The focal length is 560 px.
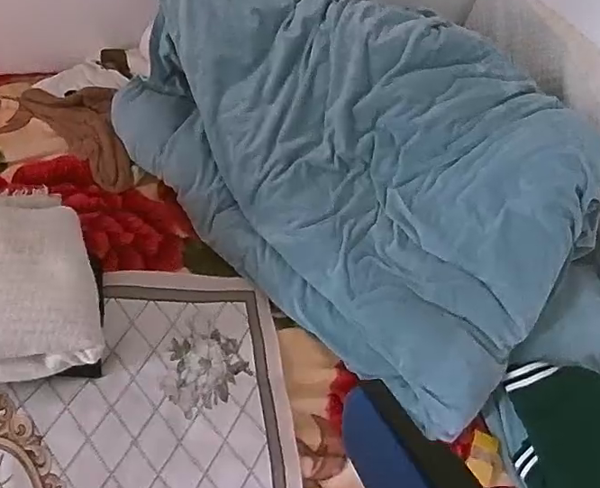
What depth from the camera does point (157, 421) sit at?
70.3cm

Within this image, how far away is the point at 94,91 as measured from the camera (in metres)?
1.051

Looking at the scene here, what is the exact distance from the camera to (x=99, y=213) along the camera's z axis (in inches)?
35.76

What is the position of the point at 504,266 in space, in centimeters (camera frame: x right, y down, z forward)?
(31.5, 3.4, 80.8)

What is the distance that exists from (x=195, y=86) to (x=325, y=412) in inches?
22.52

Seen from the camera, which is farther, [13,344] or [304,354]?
[304,354]

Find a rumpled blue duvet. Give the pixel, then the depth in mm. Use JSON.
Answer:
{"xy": [374, 180], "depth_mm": 879}

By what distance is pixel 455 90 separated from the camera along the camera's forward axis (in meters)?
0.835

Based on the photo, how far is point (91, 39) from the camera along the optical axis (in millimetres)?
1112

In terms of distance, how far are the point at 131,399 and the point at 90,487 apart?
14.2 cm

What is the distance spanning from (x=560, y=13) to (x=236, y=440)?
1121 mm

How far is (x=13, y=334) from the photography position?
61.5cm

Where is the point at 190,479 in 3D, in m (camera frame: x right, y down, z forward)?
(-0.127, 0.303, 0.663)

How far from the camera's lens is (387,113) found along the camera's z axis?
0.845 meters

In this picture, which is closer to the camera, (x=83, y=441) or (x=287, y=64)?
(x=83, y=441)

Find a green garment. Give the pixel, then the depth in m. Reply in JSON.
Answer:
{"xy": [598, 449], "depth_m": 0.765}

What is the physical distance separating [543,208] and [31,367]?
0.753m

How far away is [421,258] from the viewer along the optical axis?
839 millimetres
